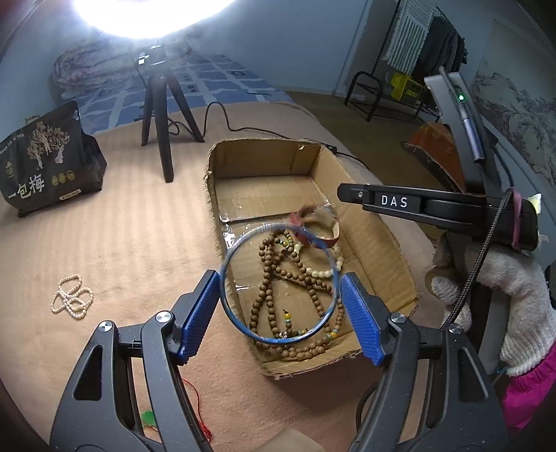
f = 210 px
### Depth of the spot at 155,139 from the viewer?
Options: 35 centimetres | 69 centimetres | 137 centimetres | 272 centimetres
35 centimetres

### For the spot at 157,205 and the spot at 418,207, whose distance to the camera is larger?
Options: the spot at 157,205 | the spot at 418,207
the spot at 157,205

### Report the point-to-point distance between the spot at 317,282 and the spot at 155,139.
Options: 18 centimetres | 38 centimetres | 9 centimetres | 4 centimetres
38 centimetres

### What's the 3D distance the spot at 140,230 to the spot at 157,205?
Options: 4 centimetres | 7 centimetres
4 centimetres

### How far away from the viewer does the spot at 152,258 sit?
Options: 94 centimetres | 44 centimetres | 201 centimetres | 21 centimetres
21 centimetres

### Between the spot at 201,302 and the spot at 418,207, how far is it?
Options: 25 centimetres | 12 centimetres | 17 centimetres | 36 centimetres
12 centimetres

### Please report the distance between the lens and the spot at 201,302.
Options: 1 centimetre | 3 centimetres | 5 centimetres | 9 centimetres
9 centimetres

